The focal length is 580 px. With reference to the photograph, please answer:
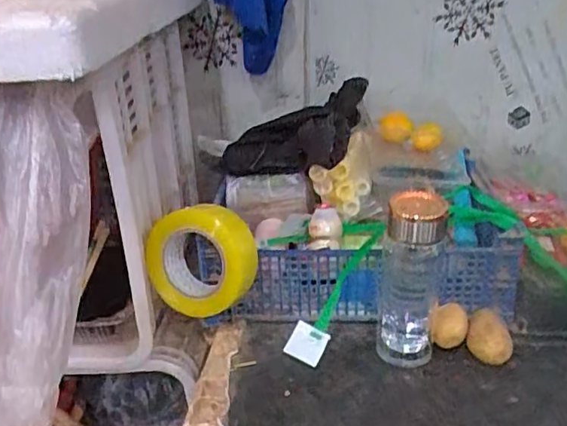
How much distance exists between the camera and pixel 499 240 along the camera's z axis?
2.133ft

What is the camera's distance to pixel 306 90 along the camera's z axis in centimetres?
86.9

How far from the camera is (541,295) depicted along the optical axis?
0.69 metres

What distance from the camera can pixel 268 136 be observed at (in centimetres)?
75.9

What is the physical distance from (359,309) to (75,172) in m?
0.37

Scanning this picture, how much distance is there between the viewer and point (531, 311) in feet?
2.26

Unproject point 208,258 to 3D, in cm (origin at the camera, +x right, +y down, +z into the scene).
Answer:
(-8.9, 5.3, 68.1)

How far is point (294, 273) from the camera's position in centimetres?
69.3

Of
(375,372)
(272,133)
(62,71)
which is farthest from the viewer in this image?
(272,133)

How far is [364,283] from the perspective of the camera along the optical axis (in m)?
0.69

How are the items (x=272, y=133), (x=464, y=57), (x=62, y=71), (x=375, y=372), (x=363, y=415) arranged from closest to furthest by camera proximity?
1. (x=62, y=71)
2. (x=363, y=415)
3. (x=375, y=372)
4. (x=272, y=133)
5. (x=464, y=57)

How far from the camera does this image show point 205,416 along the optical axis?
1.944 feet

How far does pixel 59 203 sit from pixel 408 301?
1.313 feet

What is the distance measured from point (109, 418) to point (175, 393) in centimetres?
14.3

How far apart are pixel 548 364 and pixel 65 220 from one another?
1.729 feet

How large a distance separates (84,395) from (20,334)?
0.53m

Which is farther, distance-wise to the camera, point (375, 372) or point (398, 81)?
point (398, 81)

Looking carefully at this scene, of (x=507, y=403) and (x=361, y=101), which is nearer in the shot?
(x=507, y=403)

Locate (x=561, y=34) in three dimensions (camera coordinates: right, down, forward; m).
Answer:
(0.393, -0.252, 0.813)

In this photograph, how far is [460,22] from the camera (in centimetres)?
81.4

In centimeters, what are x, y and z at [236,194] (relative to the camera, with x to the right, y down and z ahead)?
(-6.4, -2.5, 78.9)

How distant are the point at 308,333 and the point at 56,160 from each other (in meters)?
0.31
